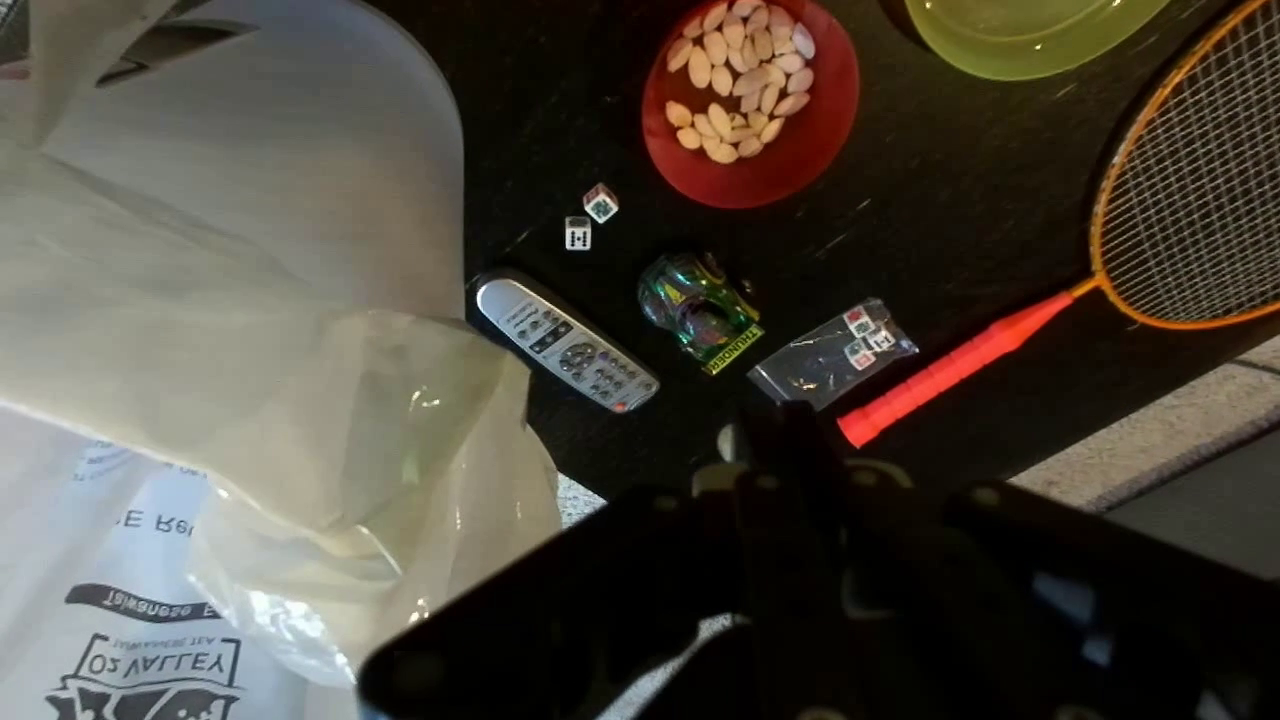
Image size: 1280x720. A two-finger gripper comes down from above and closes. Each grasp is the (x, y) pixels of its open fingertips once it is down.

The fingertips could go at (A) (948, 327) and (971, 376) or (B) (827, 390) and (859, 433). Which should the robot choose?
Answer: A

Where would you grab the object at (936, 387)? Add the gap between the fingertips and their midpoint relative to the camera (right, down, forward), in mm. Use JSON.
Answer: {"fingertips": [[888, 363], [975, 374]], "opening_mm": 84, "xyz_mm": [238, 3, 609]}

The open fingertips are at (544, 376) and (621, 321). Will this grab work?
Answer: Yes

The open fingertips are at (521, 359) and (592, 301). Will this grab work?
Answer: Yes

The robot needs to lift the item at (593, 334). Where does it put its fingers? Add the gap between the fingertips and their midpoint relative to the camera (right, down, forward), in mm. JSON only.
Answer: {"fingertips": [[536, 366], [601, 313]], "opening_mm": 68, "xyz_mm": [-57, -19, 543]}

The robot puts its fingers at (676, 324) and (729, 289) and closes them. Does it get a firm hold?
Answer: No

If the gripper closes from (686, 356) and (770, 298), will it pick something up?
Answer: Yes

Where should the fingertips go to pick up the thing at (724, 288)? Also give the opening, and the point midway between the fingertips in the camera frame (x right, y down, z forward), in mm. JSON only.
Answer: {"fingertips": [[665, 338], [734, 270]], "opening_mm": 73, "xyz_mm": [38, -42, 520]}

